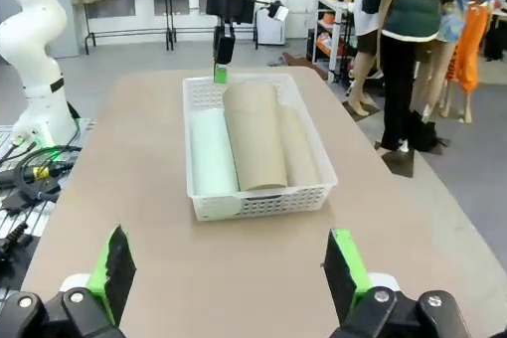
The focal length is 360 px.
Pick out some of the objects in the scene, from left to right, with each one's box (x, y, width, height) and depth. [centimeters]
1. white plastic basket: [183, 74, 155, 147], 67.1 cm
2. light green roll: [191, 109, 48, 87], 50.8 cm
3. beige roll: [223, 83, 64, 108], 50.3 cm
4. beige roll: [279, 105, 41, 82], 53.0 cm

